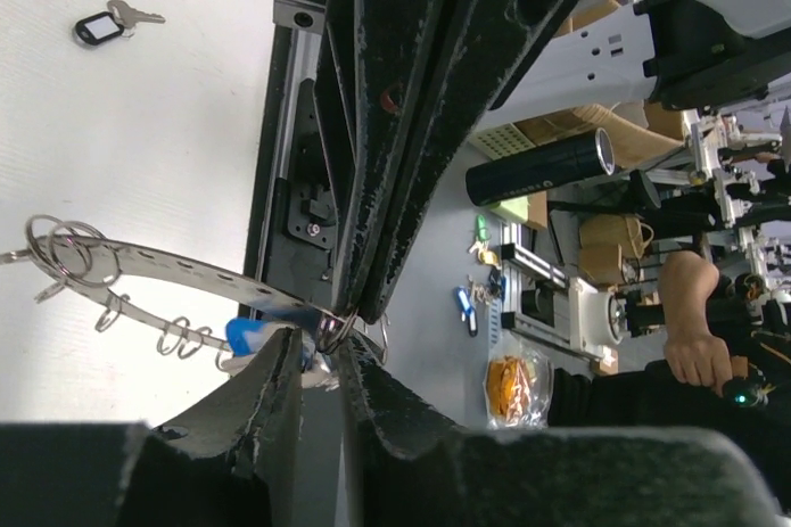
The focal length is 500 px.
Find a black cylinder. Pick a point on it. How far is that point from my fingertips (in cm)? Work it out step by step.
Where the fingertips would meet: at (318, 338), depth: about 14.9 cm
Black cylinder: at (574, 158), depth: about 71.5 cm
Ahead = object depth - fingertip depth = 71.5 - 14.9 = 56.6 cm
Right of the fingertips: about 36.6 cm
Down from the fingertips: about -19.1 cm
Straight-line distance = sqrt(ahead^2 + right^2 + down^2) = sqrt(56.6^2 + 36.6^2 + (-19.1)^2) = 70.1 cm
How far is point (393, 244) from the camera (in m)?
0.12
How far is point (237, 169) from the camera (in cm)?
49.9
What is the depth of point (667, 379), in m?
0.99
